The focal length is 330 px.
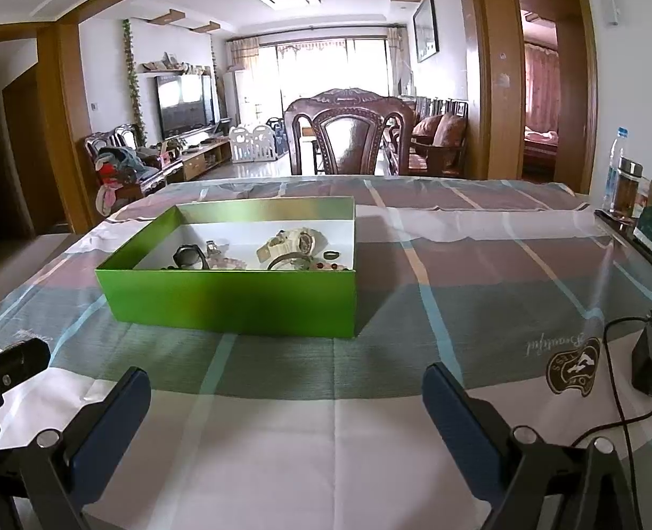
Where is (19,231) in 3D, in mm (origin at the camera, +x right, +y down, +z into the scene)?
(-3898, -482, 2817)

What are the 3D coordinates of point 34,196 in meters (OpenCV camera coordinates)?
(-3.422, -0.873, 2.693)

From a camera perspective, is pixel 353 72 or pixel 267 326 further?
pixel 353 72

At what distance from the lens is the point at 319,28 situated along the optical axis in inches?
190.90

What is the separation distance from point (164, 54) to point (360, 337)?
4909 millimetres

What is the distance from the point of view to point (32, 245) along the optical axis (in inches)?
103.63

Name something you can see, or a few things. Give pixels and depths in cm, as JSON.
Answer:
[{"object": "plaid tablecloth", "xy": [293, 440], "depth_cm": 20.9}, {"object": "cream watch", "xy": [293, 244], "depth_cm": 41.3}, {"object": "green box", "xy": [235, 296], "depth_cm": 28.6}, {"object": "black watch", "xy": [189, 257], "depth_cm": 43.1}]

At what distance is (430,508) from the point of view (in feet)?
0.515

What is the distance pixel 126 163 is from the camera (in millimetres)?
2579

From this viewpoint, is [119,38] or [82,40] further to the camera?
[119,38]

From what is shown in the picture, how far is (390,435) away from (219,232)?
377 mm

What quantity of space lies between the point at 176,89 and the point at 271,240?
477.9 centimetres

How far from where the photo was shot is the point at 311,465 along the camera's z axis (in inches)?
7.54

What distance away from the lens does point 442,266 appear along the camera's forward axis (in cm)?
41.3

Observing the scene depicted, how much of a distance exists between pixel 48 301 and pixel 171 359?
287 mm

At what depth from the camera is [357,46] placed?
495.8cm

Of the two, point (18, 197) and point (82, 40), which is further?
point (18, 197)

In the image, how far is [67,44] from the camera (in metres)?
1.864
